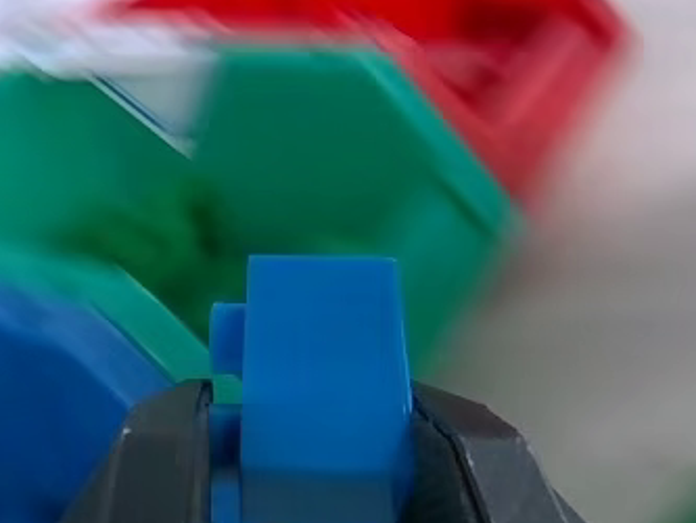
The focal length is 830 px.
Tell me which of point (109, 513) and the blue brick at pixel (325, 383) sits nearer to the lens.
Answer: Point (109, 513) is closer.
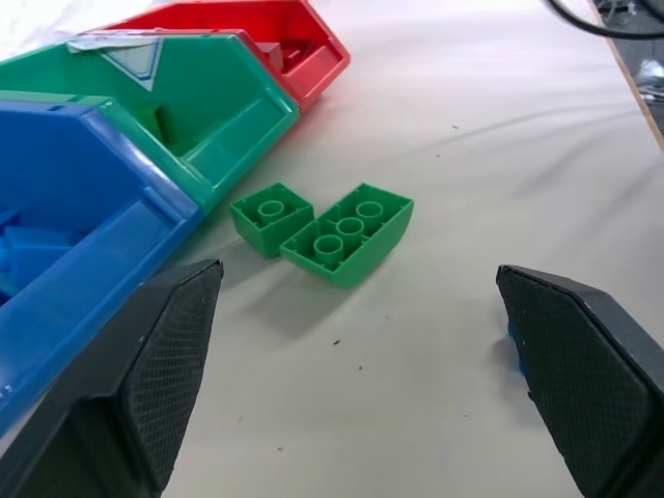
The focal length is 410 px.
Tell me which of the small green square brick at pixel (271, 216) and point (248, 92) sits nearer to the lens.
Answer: The small green square brick at pixel (271, 216) is closer.
